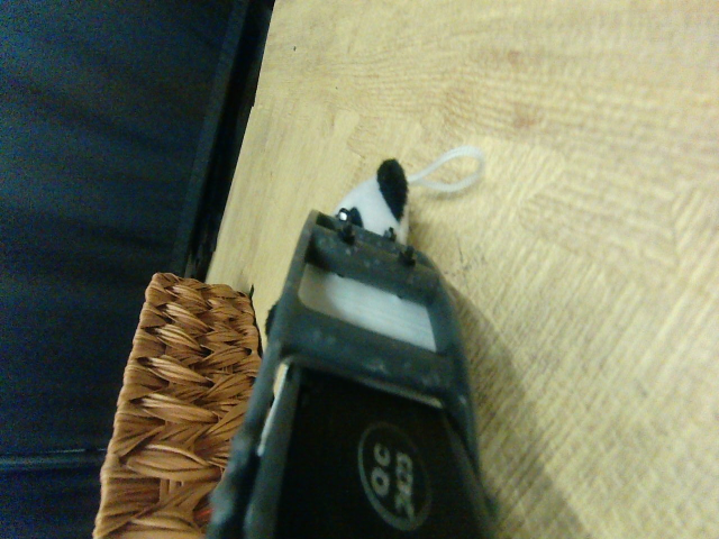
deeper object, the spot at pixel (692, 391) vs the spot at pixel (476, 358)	The spot at pixel (476, 358)
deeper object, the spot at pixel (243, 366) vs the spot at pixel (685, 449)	The spot at pixel (243, 366)
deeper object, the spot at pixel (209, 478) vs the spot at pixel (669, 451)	The spot at pixel (209, 478)
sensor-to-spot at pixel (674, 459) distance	0.054 metres
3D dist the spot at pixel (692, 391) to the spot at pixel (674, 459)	0.011 metres
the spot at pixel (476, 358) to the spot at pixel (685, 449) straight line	0.042 metres
